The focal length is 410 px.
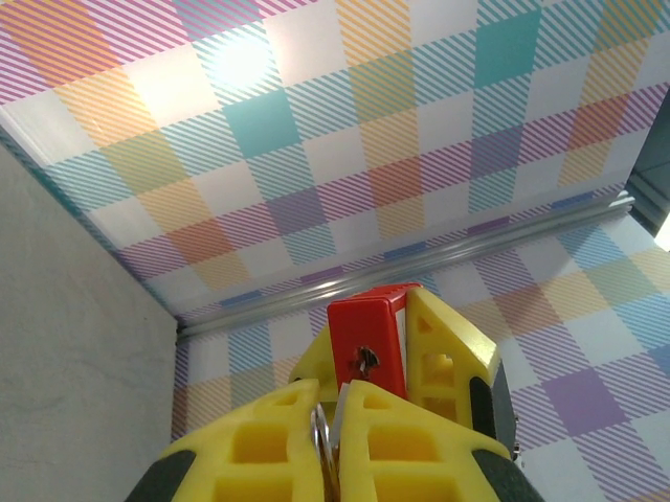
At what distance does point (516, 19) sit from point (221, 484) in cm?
64.0

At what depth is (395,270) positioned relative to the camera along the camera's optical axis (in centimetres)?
84.5

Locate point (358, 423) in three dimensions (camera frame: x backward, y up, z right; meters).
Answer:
(-0.072, -0.030, 0.005)

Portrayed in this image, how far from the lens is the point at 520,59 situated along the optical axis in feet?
1.889

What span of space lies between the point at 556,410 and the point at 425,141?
0.468 m

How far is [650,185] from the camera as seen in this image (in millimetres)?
2842

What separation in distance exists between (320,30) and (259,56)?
0.271 ft

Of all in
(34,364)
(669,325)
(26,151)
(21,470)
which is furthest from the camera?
(669,325)

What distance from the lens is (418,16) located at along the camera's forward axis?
0.509 m

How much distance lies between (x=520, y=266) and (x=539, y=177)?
174 millimetres

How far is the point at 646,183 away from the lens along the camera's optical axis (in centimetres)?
286.2

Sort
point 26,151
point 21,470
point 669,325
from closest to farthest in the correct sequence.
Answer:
point 21,470
point 26,151
point 669,325

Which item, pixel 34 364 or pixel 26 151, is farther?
pixel 26 151

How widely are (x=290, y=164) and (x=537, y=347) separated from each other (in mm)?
518

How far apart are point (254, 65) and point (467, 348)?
0.494 metres

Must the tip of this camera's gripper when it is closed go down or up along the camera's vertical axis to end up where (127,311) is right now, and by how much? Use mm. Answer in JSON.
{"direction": "down", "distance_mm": 58}

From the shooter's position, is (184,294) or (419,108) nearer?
(419,108)

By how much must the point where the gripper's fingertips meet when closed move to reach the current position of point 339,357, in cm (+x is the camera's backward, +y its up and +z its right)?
(-3.5, 0.3, 0.3)

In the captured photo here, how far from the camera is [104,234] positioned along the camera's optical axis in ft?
2.147

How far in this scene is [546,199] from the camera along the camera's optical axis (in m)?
0.804

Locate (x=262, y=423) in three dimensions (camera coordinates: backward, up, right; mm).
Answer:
(-72, -30, -12)

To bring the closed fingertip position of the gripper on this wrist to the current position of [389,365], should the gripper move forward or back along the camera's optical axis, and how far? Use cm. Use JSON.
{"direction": "forward", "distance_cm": 3.0}

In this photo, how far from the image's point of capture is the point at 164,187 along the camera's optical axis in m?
0.618

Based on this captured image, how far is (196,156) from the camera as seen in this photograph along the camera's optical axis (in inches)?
23.25

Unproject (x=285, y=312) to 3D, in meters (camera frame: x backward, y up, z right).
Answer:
(-0.859, -0.125, -0.091)

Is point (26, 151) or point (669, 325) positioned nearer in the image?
point (26, 151)

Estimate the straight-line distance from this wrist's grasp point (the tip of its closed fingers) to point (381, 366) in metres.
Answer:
0.034
